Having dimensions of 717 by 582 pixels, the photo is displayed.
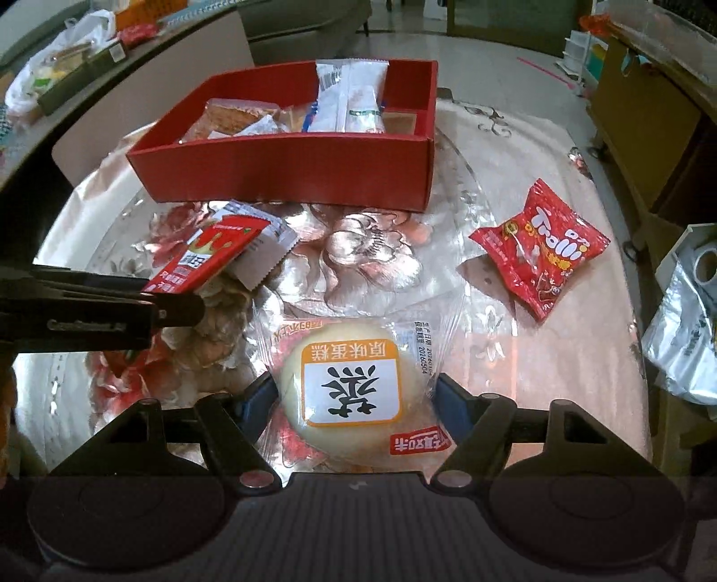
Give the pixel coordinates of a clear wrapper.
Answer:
[341,340]

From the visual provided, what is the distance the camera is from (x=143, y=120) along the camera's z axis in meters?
0.412

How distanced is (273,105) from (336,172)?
0.592 ft

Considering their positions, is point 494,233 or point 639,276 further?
point 639,276

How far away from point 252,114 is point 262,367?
0.888 feet

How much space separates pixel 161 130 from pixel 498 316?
1.194 ft

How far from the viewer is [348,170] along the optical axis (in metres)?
0.230

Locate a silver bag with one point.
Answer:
[686, 349]

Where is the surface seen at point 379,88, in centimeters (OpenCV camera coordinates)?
(1.9, -18.7, 24.8)

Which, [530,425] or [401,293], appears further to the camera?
[401,293]

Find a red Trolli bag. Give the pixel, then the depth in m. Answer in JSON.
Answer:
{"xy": [542, 251], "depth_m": 0.205}

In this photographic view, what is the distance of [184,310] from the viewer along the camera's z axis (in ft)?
0.501

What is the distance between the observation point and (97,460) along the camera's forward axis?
0.049 m

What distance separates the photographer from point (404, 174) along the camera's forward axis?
8.81 inches

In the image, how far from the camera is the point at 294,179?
0.814 ft

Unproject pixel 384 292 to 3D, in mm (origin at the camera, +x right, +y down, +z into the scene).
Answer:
(18, -7, 224)

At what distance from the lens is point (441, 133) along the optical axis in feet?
1.032

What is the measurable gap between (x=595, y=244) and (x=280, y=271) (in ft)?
0.785

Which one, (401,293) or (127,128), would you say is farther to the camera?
(127,128)

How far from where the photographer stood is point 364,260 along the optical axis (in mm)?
237
